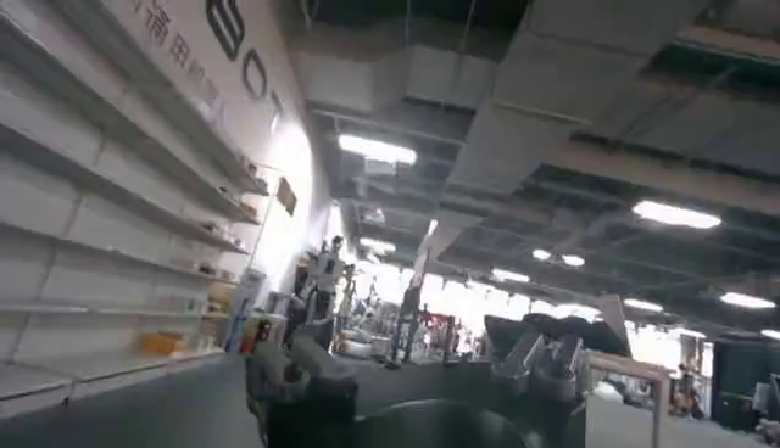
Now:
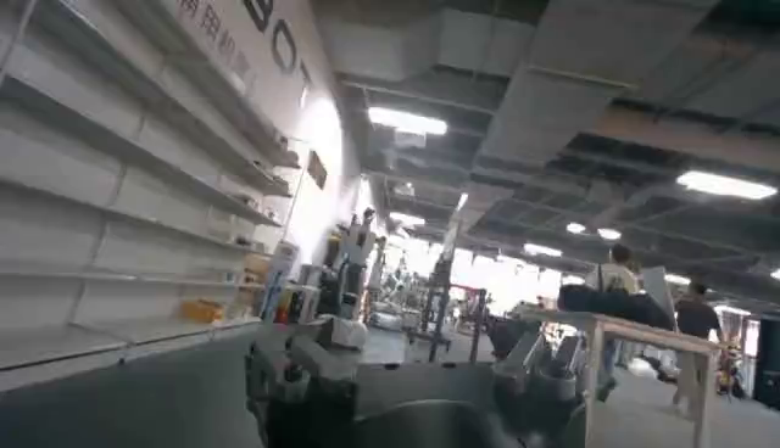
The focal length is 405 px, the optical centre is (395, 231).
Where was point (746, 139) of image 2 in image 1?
[692, 172]
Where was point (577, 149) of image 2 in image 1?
[540, 179]
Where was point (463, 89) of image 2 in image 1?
[431, 120]
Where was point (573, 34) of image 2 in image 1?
[533, 73]
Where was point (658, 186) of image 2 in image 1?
[616, 215]
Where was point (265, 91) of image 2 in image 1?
[234, 119]
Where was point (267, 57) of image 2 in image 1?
[237, 85]
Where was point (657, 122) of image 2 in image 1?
[613, 155]
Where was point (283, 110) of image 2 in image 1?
[252, 137]
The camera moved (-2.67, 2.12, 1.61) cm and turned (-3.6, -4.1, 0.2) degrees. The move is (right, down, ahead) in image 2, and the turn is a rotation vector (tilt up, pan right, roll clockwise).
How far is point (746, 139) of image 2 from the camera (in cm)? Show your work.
In image 1: (692, 172)
Lens distortion: small
With the camera's turn undone = (692, 172) rotated by (3.6, 4.1, -0.2) degrees = (743, 140)
Parallax in x = 743 - 746 = -3 px, too small to triangulate
Depth by eye ≈ 451.2 cm
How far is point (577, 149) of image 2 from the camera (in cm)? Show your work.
In image 1: (540, 179)
Lens distortion: small
With the camera's turn undone = (540, 179) rotated by (3.6, 4.1, -0.2) degrees = (575, 150)
Parallax in x = 575 - 577 = -2 px, too small to triangulate
Depth by eye ≈ 563.5 cm
